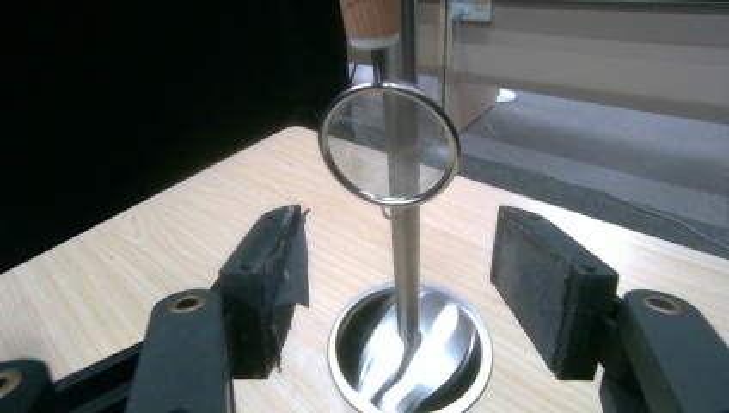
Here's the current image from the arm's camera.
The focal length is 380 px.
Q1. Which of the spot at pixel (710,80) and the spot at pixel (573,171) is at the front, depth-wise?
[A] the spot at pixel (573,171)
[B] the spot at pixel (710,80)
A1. [B]

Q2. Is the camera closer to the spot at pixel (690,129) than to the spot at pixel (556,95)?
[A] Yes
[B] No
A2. [B]

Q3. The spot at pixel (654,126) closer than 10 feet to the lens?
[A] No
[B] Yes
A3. [B]

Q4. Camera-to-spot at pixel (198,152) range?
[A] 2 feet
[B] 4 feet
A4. [B]

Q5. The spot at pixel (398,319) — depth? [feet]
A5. 1 foot.

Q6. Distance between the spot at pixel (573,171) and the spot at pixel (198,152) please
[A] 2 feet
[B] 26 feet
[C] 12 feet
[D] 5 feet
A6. [D]

